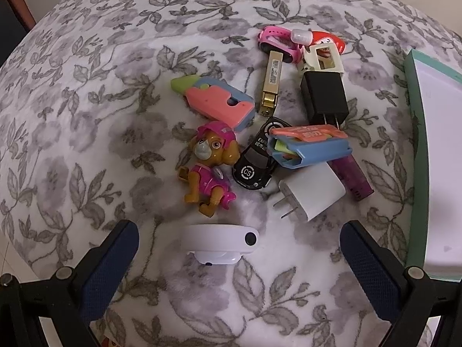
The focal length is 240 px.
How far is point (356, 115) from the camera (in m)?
0.245
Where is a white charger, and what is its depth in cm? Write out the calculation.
Location: (313, 187)
Endpoints: (292, 173), (320, 213)
Apparent size = sqrt((320 - 292)^2 + (213 - 173)^2) = 49 px
True size ≈ 4.0 cm
Depth = focal length * true size / apparent size = 240 * 4.0 / 49 = 19.6 cm
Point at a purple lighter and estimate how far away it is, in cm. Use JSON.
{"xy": [346, 168], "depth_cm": 21.1}
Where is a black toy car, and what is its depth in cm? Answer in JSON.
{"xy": [255, 166], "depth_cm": 20.8}
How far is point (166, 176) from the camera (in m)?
0.225
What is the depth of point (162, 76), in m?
0.279
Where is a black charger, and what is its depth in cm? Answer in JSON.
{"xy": [324, 97], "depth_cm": 22.3}
